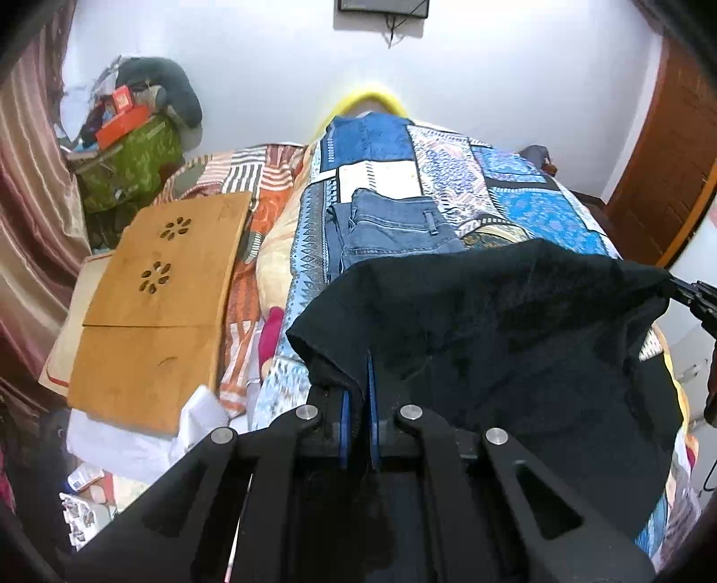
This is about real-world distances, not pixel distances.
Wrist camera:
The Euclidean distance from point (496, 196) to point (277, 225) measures 48.2cm.
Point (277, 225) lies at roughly 53.8cm from the camera.
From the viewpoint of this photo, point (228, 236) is 48.0cm away.
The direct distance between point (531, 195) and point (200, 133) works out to 152.6cm.
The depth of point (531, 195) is 53.0cm.
